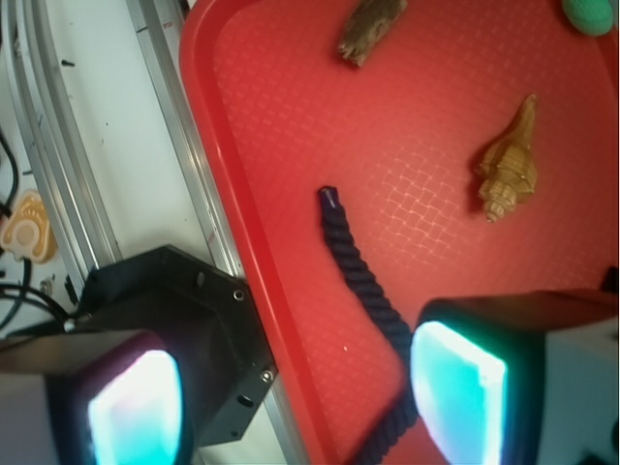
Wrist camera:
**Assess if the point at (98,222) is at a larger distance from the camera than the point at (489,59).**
yes

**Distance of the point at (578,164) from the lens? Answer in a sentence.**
It's roughly 18.1 centimeters from the lens.

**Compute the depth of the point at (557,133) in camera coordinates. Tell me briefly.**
About 17.9 centimeters.

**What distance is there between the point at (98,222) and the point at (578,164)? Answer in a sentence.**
They're about 31.4 centimeters apart.

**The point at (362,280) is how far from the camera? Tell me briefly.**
About 19.9 centimeters.

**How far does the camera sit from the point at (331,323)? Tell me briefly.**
Close to 21.1 centimeters.

